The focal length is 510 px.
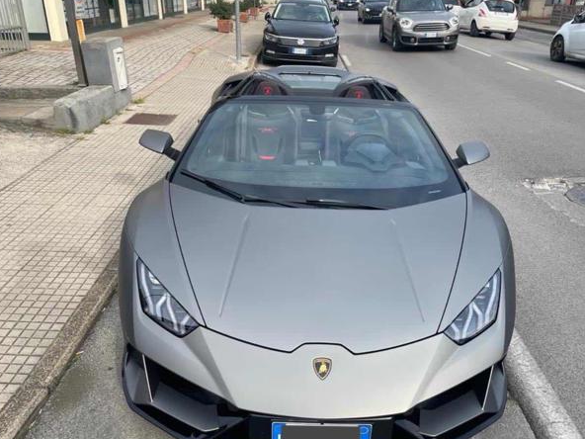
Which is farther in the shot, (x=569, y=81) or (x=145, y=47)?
(x=145, y=47)

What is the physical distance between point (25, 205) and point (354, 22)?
103 ft

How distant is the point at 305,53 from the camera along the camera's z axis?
13586mm

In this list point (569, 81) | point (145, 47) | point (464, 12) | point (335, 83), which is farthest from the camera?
point (464, 12)

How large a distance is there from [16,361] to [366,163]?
2414 millimetres

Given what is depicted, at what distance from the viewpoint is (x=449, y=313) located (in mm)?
2245

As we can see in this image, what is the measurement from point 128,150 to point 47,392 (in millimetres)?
4627

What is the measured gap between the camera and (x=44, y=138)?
7310mm

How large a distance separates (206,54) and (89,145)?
30.7 ft

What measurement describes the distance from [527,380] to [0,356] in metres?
3.10

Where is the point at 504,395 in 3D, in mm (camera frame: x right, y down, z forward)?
(989, 818, 2372)

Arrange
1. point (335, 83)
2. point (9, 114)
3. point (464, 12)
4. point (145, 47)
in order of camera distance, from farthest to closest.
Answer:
point (464, 12)
point (145, 47)
point (9, 114)
point (335, 83)

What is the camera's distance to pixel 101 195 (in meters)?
5.45

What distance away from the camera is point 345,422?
2027mm

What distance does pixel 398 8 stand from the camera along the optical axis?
1848 centimetres

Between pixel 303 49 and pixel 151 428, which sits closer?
pixel 151 428

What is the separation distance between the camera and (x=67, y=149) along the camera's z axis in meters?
6.94

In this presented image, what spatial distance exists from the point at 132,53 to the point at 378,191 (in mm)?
13361

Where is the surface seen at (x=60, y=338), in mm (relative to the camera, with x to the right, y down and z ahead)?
(-1436, 739, 3205)

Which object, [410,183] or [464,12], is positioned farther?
[464,12]

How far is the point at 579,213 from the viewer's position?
5294mm

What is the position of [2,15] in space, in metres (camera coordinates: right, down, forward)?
(-6.79, -4.78, 12.22)

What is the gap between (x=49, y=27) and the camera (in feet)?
48.5
